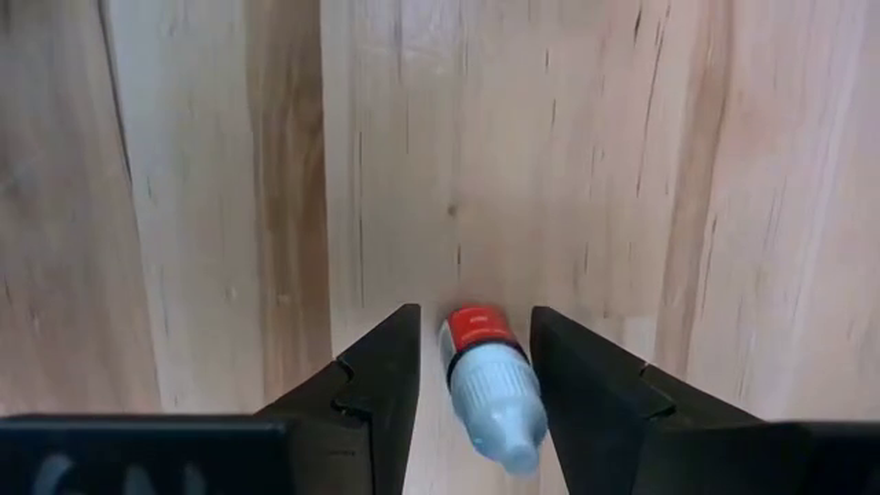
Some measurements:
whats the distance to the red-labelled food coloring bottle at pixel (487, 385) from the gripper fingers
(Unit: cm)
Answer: Around 2.4 cm, I'd say.
